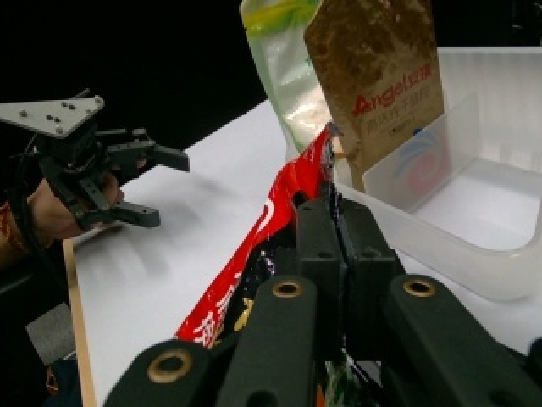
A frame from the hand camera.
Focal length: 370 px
The spot at (398, 321) or the spot at (463, 119): which one is farther away from the camera?
1. the spot at (463, 119) 2. the spot at (398, 321)
1
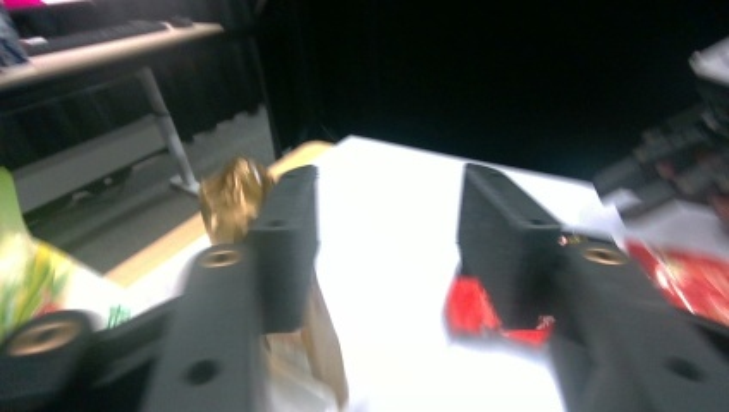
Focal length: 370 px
The spot at (599, 210) or the spot at (379, 76): which one is farther away from the camera?
1. the spot at (599, 210) 2. the spot at (379, 76)
2
